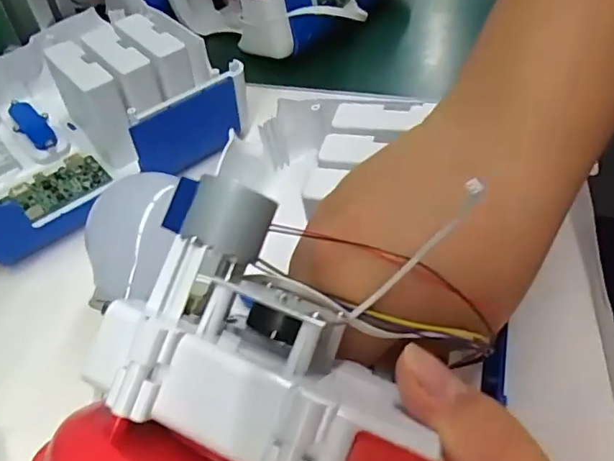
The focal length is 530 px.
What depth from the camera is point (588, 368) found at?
24.0 centimetres

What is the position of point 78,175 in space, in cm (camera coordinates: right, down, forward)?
(-13.7, -3.3, 31.2)

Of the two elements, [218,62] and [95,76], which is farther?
[218,62]

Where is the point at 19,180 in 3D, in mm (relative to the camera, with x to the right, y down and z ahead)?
(-174, -30, 313)

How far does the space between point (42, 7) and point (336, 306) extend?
1.043 feet

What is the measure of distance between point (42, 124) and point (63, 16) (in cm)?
9.4

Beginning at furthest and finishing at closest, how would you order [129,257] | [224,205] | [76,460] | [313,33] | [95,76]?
1. [313,33]
2. [95,76]
3. [129,257]
4. [224,205]
5. [76,460]

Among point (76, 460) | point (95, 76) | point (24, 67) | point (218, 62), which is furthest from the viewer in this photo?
point (218, 62)

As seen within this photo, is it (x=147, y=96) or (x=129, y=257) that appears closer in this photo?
(x=129, y=257)

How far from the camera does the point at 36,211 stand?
0.971 feet

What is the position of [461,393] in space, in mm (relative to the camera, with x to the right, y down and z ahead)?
(35, 37, 123)

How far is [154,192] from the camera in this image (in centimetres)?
24.6

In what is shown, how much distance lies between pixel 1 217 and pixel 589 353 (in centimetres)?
28.6

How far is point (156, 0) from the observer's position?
435 millimetres

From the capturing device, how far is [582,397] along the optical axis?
23.9cm

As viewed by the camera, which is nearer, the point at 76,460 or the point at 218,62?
the point at 76,460

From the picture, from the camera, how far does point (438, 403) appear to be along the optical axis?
12.0cm

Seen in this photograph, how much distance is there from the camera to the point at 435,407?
4.73 inches

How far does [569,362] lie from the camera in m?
0.247

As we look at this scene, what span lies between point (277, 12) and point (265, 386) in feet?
1.002

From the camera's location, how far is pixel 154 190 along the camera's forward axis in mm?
247

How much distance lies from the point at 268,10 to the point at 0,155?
0.197m
